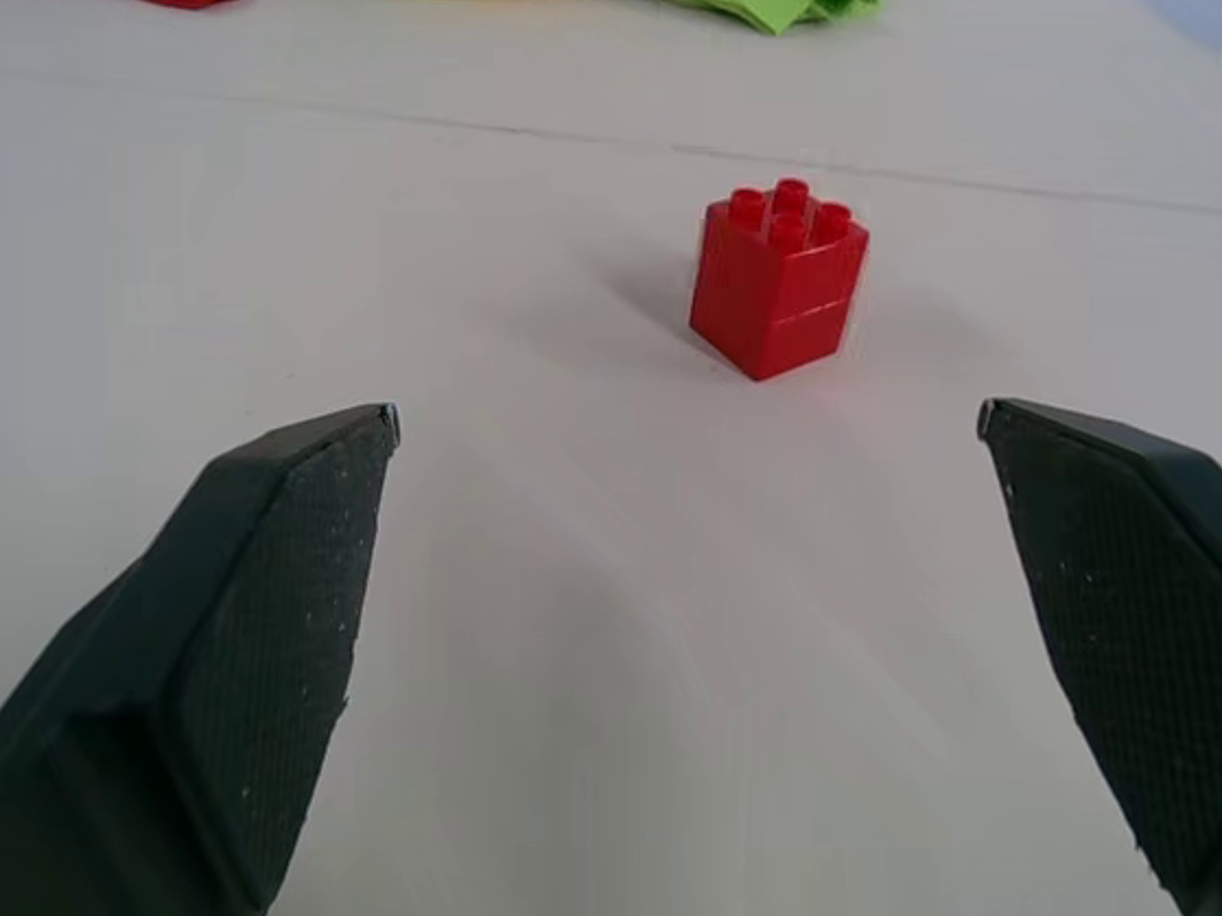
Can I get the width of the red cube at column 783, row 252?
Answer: about 4.0 cm
